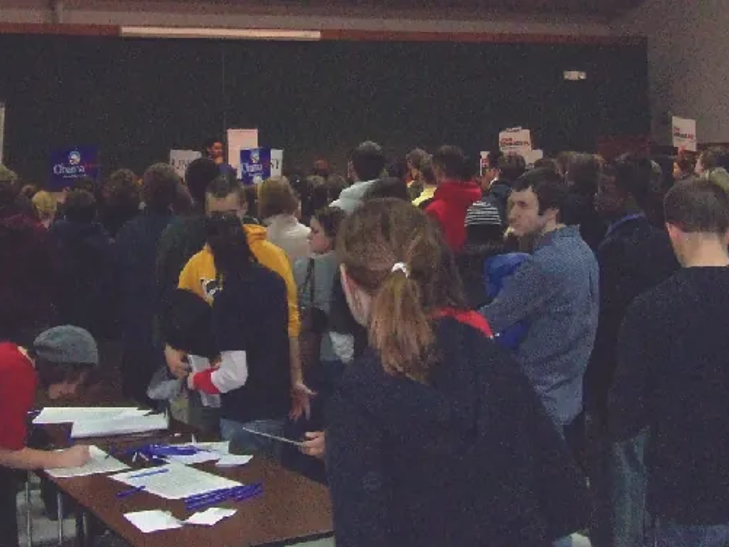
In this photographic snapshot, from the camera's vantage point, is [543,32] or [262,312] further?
[543,32]

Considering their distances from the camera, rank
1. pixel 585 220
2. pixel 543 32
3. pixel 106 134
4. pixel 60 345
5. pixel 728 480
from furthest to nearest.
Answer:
pixel 543 32 → pixel 106 134 → pixel 585 220 → pixel 60 345 → pixel 728 480

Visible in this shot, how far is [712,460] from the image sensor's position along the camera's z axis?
8.05ft

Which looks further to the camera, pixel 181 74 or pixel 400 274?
pixel 181 74

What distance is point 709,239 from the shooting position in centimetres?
253

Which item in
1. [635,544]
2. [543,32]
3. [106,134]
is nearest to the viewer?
[635,544]

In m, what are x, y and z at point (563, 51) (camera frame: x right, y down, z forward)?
(2.64, -2.94, 14.61)

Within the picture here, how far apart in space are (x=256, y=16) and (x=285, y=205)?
8.66 m

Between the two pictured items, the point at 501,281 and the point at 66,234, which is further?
the point at 66,234

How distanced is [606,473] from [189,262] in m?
1.66

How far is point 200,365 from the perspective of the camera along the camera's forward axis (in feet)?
12.0

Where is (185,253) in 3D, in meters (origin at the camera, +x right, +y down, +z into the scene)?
(-0.70, -0.08, 4.21)

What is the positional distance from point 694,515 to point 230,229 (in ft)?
5.60

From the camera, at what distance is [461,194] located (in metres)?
5.15

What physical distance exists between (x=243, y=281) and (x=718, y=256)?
5.11ft

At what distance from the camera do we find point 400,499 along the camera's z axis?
1.72 m

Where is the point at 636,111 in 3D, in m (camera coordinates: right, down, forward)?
(3.71, -2.22, 15.11)

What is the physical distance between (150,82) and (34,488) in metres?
7.68

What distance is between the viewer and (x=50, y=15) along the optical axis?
1204cm

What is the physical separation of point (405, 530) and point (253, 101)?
11.5 metres

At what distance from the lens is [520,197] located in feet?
11.6

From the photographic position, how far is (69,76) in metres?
11.9

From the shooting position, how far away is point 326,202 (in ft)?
18.8
